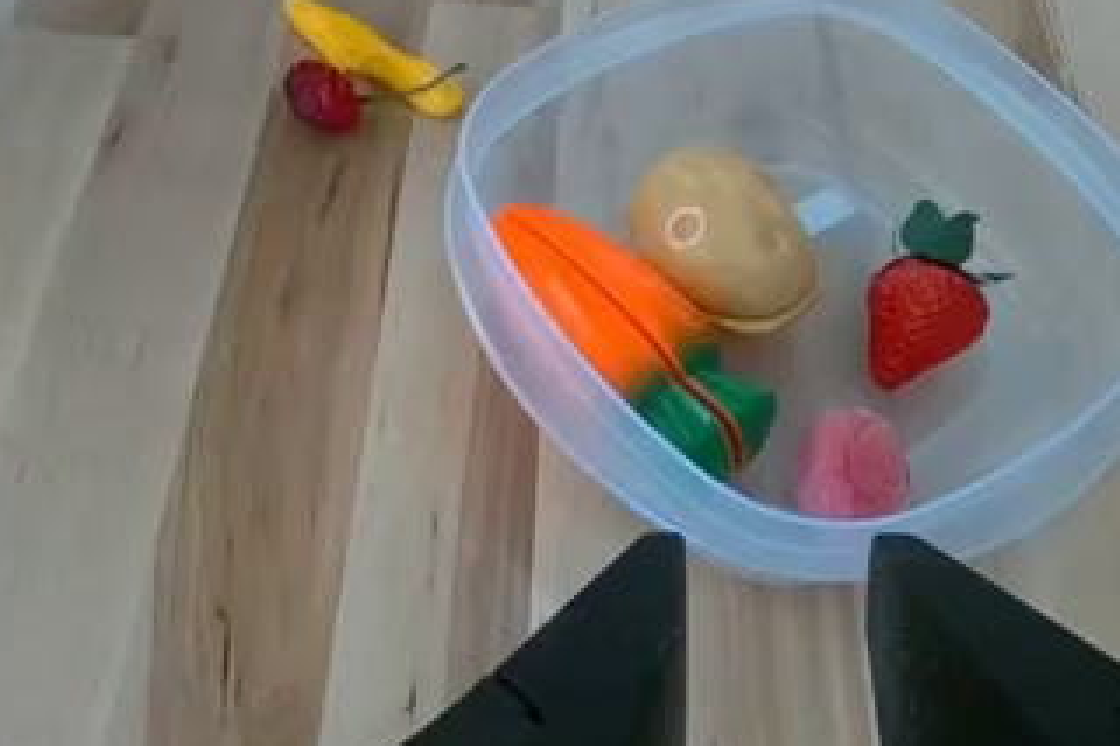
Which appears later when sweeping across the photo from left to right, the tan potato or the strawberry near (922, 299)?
the strawberry
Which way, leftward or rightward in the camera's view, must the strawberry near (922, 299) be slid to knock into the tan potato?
leftward
